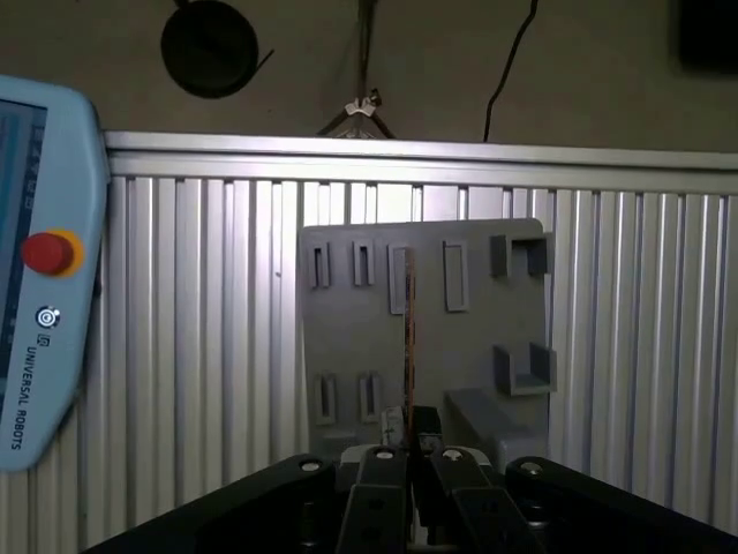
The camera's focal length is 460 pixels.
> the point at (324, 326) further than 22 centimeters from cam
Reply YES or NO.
YES.
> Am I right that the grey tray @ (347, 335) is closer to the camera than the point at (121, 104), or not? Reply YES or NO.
YES.
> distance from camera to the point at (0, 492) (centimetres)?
38 centimeters.
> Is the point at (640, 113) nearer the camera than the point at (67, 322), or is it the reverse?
The point at (67, 322).
